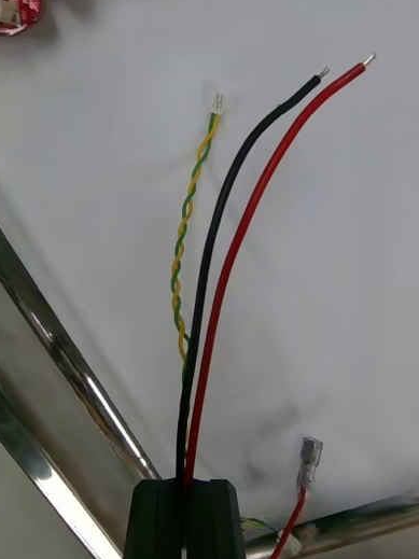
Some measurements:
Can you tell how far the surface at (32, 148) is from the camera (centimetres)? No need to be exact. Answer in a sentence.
The distance from the camera to the surface at (32, 148) is 13cm.
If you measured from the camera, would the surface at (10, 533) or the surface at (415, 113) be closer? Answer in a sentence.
Between the surface at (10, 533) and the surface at (415, 113), the one that comes first in depth is the surface at (415, 113).
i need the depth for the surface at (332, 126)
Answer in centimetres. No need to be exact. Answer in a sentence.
The estimated depth of the surface at (332, 126) from the camera is 13cm.
